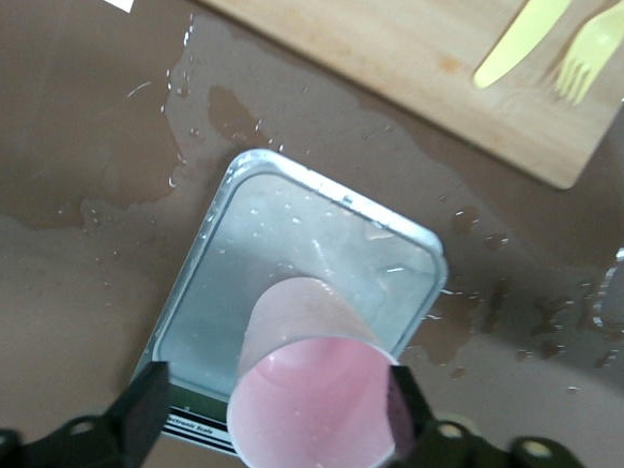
In camera coordinates, the pink cup seen at (313, 385) has a depth of 0.233 m.
Ranking the surface at (458, 458) and the surface at (224, 90) by depth, the farther comes out as the surface at (224, 90).
The distance from the camera to the surface at (470, 325) is 0.312 m.
Between the surface at (586, 44) and the surface at (537, 228), the one closer to the camera is the surface at (586, 44).
From where the picture was taken, the surface at (317, 18) is about 0.225 m away.
The distance from the camera to the surface at (377, 219) is 0.239 m.
